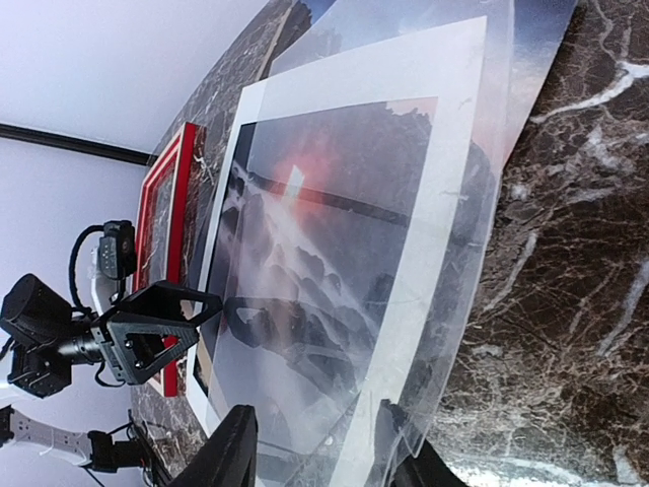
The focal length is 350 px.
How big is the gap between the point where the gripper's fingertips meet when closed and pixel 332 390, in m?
0.118

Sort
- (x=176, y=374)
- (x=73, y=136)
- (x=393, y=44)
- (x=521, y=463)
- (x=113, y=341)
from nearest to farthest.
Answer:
(x=521, y=463)
(x=393, y=44)
(x=113, y=341)
(x=176, y=374)
(x=73, y=136)

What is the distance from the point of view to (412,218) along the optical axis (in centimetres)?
17.6

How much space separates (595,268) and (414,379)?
0.331 feet

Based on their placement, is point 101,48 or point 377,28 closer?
point 377,28

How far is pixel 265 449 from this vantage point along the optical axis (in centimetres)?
25.0

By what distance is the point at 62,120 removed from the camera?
683mm

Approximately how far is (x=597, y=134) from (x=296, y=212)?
20.4cm

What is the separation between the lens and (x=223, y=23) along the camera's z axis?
1.529 feet

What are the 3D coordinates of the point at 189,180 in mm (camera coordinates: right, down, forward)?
(-197, -100, 510)

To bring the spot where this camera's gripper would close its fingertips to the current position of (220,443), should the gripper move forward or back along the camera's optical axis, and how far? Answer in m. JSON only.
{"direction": "back", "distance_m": 0.024}

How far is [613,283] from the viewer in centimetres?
9.8

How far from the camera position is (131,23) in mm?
436

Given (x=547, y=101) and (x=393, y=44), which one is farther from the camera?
(x=393, y=44)

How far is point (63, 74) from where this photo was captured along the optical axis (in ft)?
1.712

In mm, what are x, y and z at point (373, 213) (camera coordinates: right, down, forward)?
(34, -18, 199)

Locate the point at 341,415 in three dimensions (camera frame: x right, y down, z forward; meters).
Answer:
(0.016, 0.105, 0.195)

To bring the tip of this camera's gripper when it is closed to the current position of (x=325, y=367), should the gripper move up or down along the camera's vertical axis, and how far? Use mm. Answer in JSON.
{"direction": "down", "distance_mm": 27}

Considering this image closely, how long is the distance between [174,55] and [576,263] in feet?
2.136

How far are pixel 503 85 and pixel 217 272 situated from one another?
321 millimetres

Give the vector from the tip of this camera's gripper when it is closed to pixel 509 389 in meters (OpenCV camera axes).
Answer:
(0.083, 0.011, 0.031)

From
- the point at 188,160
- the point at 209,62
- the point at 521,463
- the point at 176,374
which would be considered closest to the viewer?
the point at 521,463

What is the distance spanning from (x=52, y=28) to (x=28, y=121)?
397 mm

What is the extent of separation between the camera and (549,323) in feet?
0.385

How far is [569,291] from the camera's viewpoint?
0.112 metres

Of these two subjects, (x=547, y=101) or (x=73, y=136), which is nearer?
(x=547, y=101)

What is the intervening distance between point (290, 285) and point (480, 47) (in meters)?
0.200
